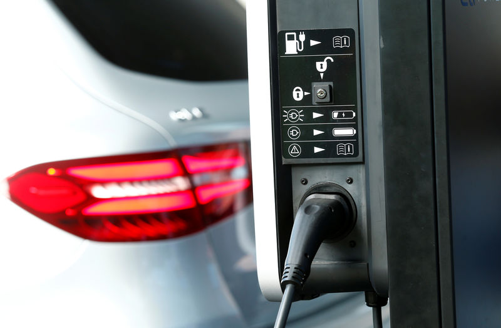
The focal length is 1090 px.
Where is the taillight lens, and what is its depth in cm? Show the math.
Location: (138, 193)
Edge pixels: (12, 200), (249, 183)
Size in pixels = √((249 - 12)² + (200 - 183)²) = 238 px
Real size ≈ 45.0 cm
Depth = focal length × real size / size in pixels = 1090 × 45.0 / 238 = 206.1 cm
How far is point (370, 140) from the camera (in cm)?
143.7
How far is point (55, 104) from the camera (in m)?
2.06
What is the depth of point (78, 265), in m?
2.06
